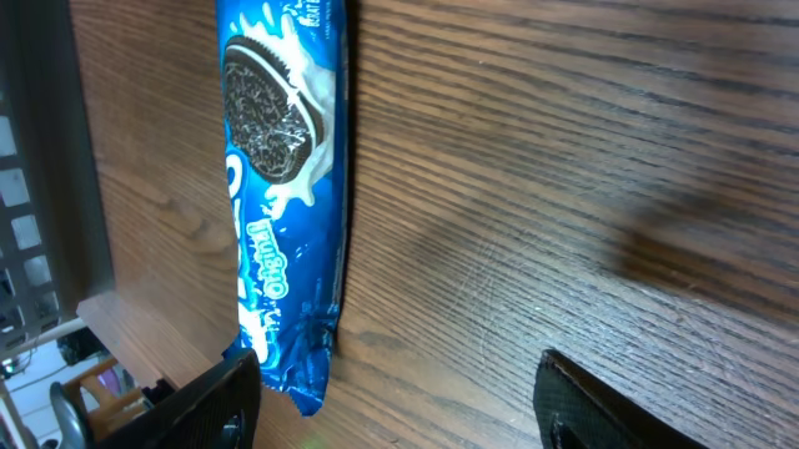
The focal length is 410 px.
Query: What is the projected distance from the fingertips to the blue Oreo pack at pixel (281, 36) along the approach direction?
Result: about 6.4 centimetres
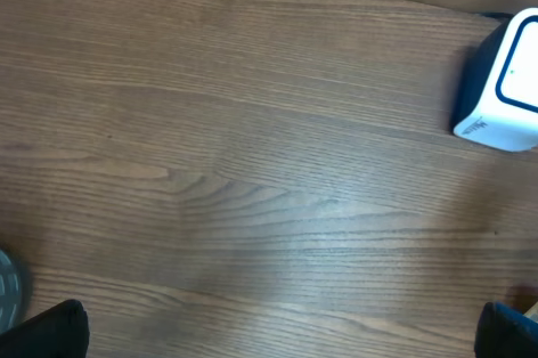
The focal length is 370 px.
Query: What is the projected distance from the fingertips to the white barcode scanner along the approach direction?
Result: about 31.0 centimetres
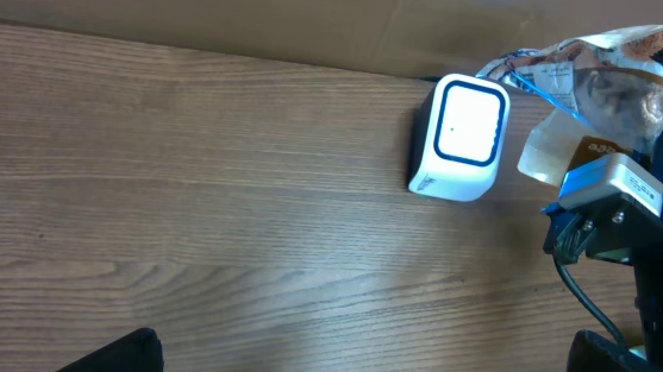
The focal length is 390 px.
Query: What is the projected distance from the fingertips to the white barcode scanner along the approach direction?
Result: about 35.1 centimetres
